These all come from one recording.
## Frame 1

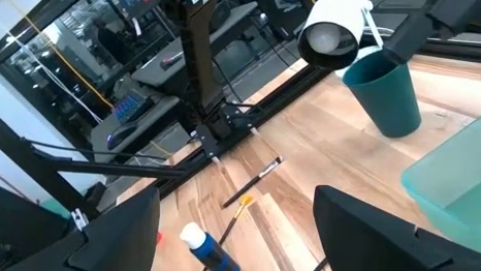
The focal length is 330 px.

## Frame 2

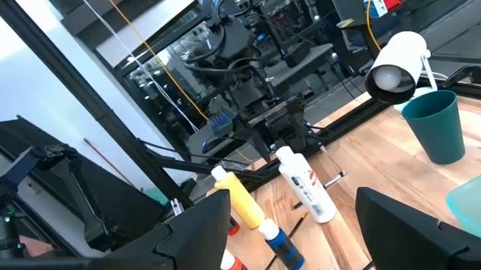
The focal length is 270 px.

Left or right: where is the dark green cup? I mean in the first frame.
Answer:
right
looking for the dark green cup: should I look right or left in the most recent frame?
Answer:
right
